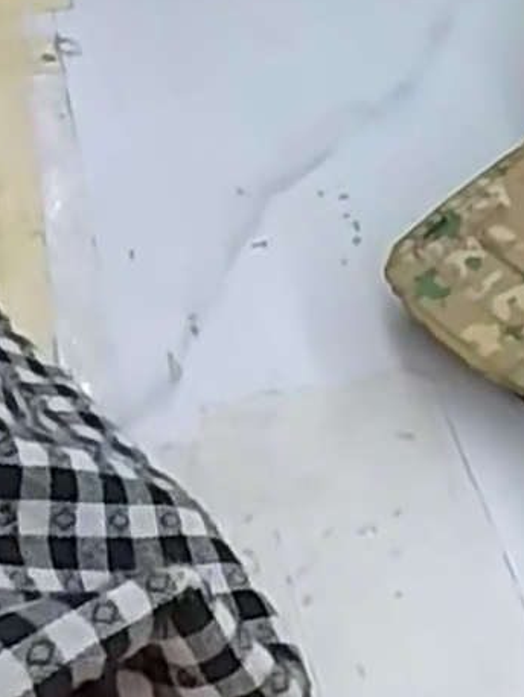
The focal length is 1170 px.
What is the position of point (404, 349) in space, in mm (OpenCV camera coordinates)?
(33, 0, 280)

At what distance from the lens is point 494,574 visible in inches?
9.82

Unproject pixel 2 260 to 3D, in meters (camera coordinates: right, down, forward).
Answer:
(-0.064, -0.022, 0.288)

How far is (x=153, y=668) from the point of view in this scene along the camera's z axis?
162mm

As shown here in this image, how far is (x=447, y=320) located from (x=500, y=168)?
0.046m

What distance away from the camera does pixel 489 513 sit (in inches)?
10.12

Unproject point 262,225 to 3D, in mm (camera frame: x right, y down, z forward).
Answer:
(0, -31, 298)

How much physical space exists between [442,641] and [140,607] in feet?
0.367

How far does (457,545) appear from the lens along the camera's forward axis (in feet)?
0.830

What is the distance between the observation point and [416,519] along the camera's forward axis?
25.6 cm

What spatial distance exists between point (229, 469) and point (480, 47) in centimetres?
16.7

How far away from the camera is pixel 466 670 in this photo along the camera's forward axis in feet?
0.782

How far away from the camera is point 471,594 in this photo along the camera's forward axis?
0.811ft

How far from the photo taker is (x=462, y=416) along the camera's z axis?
271mm

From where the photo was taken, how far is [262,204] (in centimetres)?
30.3
